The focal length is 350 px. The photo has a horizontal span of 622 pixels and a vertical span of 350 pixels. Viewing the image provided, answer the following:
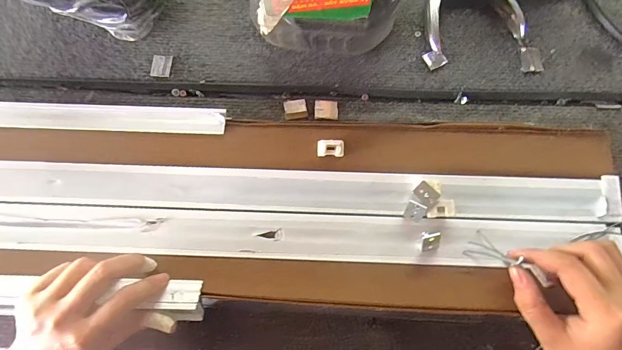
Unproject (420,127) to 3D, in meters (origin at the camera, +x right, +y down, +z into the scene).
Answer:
(0.107, -0.046, 0.340)

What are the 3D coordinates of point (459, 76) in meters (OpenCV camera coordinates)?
(0.155, -0.103, 0.363)

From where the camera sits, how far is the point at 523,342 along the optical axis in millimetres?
322

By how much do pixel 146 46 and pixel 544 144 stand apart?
0.42 meters

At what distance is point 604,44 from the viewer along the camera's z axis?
0.37 meters

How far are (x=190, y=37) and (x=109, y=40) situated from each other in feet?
0.29

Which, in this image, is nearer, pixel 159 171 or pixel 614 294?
pixel 614 294

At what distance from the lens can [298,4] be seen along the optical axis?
0.29 metres

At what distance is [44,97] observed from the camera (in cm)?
36.7

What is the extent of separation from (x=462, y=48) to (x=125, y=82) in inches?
14.10

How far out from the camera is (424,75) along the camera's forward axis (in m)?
0.36

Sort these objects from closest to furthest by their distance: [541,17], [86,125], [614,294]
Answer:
[614,294] → [86,125] → [541,17]

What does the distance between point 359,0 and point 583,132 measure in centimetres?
24.6

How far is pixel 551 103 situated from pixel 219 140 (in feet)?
1.11

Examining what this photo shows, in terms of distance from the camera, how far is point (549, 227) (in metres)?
0.32

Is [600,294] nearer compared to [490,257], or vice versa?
[600,294]

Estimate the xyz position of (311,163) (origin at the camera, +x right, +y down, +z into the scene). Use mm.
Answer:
(0, -11, 328)

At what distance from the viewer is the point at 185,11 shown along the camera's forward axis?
38.3 cm

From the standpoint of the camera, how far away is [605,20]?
0.37m

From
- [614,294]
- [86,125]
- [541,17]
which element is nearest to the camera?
[614,294]

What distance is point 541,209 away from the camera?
1.044ft

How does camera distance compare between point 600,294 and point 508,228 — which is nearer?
point 600,294

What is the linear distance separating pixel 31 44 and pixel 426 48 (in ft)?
1.40
